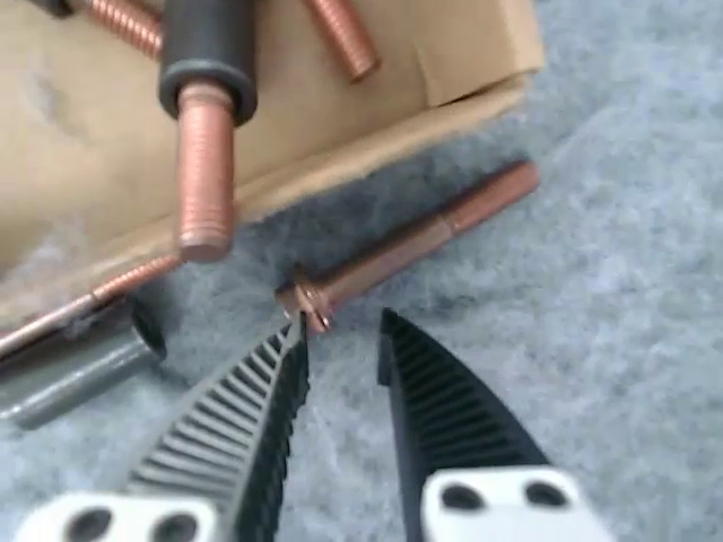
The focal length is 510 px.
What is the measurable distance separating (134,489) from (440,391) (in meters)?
0.055

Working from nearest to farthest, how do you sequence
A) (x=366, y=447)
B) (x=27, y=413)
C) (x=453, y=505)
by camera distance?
1. (x=453, y=505)
2. (x=27, y=413)
3. (x=366, y=447)

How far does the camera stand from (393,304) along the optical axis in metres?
0.136

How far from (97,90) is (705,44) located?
0.155m

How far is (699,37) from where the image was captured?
5.35 inches

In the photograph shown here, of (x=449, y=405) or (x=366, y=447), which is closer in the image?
(x=449, y=405)

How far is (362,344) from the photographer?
5.36 inches

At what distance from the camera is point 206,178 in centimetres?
8.3

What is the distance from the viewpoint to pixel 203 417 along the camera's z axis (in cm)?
9.1

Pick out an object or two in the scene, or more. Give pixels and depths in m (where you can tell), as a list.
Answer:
- loose copper bolt [407, 242]: 0.127 m
- cardboard box [373, 136]
- grey sleeve [68, 361]: 0.112 m

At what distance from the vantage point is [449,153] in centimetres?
13.1

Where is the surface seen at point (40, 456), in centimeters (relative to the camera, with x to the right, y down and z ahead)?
(-7.9, 4.6, 12.6)

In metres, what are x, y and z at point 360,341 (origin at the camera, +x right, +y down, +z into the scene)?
(0.000, 0.019, 0.136)

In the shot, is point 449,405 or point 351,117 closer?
point 449,405

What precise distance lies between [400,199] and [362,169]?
43 mm

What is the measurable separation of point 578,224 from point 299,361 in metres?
0.085

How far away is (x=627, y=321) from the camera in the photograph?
0.486 ft

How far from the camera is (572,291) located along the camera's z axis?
0.144 metres
